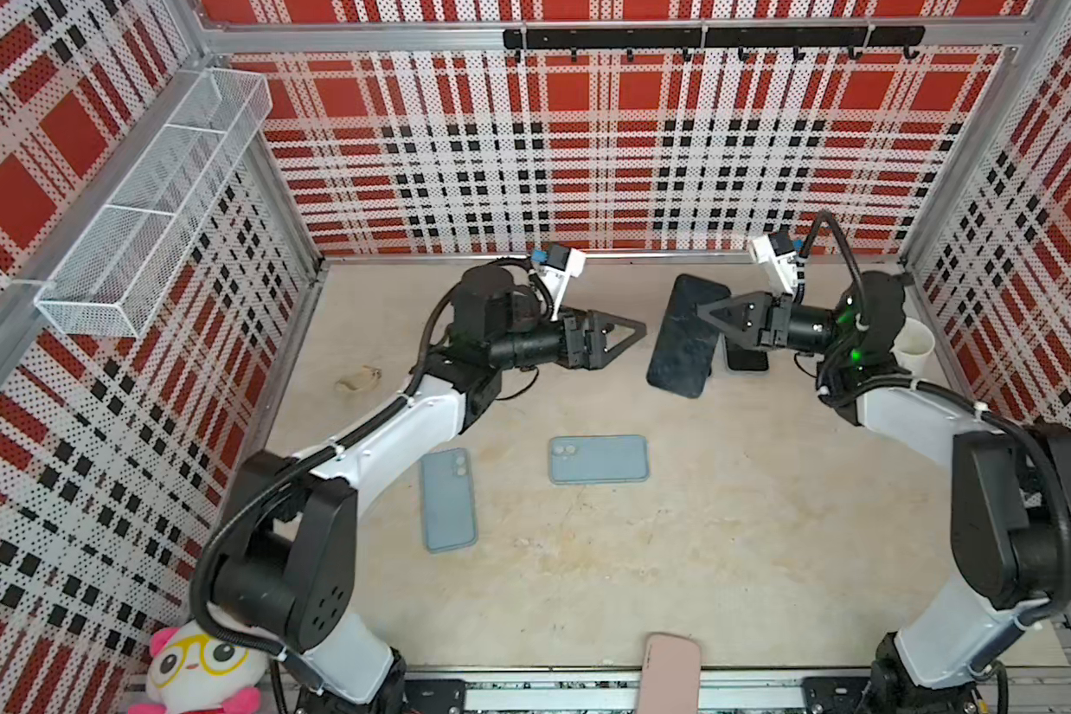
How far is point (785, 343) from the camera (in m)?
0.722
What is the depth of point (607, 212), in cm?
122.7
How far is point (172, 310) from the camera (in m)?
0.869
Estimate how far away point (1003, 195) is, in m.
1.009
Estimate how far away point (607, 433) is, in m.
0.984
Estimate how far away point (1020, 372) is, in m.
0.973
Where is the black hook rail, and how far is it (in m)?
(855, 38), 0.903 m
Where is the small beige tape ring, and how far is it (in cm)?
(367, 382), 104.1 cm
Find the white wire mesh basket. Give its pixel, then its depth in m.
(114, 279), 0.693 m
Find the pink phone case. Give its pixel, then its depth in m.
(667, 702), 0.742 m
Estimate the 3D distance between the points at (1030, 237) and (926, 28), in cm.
34.5
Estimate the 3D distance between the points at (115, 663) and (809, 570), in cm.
87.2
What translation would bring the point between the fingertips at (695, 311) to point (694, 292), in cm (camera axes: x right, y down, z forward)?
-0.1, -2.4, 0.3
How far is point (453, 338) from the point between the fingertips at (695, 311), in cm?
29.5
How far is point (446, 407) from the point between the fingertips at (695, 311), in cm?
33.2
